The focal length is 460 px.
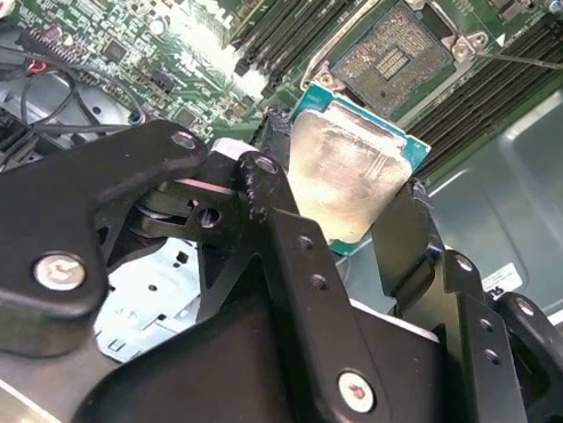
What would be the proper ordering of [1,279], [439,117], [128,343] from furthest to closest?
[128,343], [439,117], [1,279]

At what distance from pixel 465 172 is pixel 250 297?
0.268 m

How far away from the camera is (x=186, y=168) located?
0.327ft

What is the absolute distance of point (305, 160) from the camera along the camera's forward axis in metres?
0.142

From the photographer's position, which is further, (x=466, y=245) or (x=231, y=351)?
(x=466, y=245)

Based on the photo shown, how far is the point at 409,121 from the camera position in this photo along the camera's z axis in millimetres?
298

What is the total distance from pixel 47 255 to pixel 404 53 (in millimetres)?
253

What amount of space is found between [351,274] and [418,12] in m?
0.192

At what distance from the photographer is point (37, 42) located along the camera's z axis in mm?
283

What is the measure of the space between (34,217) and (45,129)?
26.0 centimetres

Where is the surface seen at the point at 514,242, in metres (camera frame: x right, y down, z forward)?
(0.128, 0.017, 0.242)

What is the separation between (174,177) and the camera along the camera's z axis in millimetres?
98

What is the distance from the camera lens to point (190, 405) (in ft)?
0.190

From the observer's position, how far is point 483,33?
259 millimetres

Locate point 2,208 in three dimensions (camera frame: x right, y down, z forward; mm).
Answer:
(-40, 0, 67)

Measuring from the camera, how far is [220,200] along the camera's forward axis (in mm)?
106

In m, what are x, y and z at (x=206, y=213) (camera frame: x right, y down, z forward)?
(-0.018, 0.000, 0.109)

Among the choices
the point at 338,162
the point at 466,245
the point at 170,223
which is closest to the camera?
the point at 170,223

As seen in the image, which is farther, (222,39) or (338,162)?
(222,39)

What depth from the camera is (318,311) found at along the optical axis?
0.072m

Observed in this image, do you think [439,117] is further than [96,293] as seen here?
Yes

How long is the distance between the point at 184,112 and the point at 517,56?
21.6cm

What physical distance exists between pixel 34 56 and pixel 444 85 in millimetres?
256
